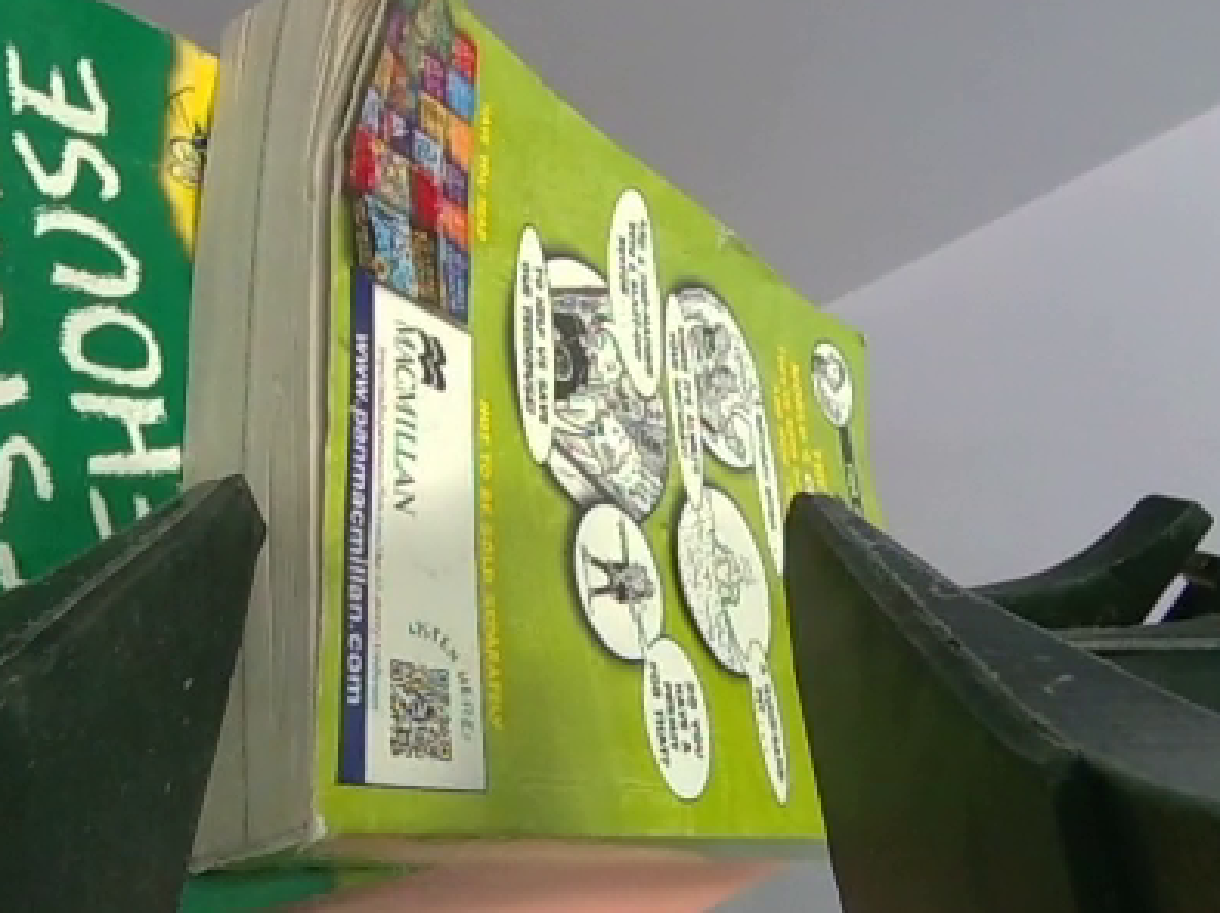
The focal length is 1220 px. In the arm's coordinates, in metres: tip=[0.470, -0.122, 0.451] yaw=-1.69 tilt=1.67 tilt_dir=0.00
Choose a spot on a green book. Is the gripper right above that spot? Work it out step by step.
Green book: at (577, 400)
Where the gripper would land: (409, 571)
Gap right in the image ~ 0.027 m
Gap up in the image ~ 0.051 m
Image right, in the arm's axes = (cos(yaw), sin(yaw)) = (cos(-1.69), sin(-1.69)) = (-0.119, -0.993)
Image up, in the arm's axes = (-sin(yaw), cos(yaw)) = (0.993, -0.119)
Move = gap right * image right + gap up * image up = 0.027 * (-0.119, -0.993) + 0.051 * (0.993, -0.119) = (0.047, -0.033) m
Target = tip + move = (0.470, -0.122) + (0.047, -0.033) = (0.517, -0.155) m
Distance to move = sqrt(0.047**2 + (-0.033)**2) = 0.057 m
Lined up (within 0.02 m)? 0.057 >= 0.02, so no
